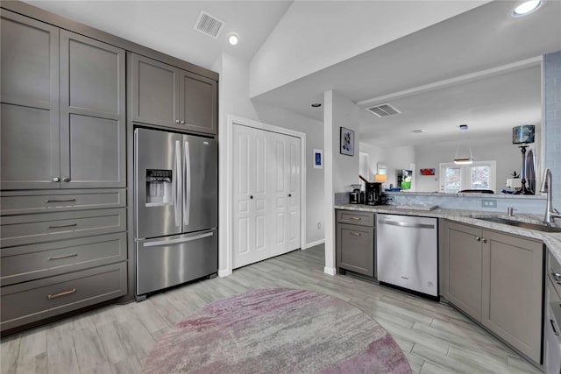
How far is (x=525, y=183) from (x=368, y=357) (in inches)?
110

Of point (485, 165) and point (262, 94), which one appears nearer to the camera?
point (262, 94)

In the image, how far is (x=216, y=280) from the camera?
3047mm

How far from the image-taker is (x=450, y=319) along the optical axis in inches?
84.7

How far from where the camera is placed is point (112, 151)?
2.35 m

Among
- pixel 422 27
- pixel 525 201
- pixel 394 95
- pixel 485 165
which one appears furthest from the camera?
pixel 485 165

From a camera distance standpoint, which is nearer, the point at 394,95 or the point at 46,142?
the point at 46,142

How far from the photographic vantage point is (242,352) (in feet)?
2.58

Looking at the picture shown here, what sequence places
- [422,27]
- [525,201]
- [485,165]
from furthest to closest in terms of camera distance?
[485,165] → [525,201] → [422,27]

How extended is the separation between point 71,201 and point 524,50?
4.36 m

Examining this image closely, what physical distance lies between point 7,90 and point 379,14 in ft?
10.3

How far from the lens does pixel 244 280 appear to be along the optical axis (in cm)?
304

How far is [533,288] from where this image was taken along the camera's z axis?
1580 mm

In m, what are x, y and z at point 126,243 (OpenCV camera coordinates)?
(-1.58, 0.58, 2.44)

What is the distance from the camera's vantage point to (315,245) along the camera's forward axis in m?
4.61

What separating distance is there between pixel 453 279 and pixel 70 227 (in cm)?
360

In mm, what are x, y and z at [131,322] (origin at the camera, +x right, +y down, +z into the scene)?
(-1341, 1219, 2123)

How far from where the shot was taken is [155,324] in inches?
82.7

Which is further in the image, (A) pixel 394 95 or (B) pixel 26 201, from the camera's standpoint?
(A) pixel 394 95

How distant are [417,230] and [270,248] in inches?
85.8

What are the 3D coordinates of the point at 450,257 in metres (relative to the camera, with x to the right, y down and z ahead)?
(1.66, 0.68, 2.30)

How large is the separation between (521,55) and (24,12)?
440cm

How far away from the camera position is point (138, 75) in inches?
98.5
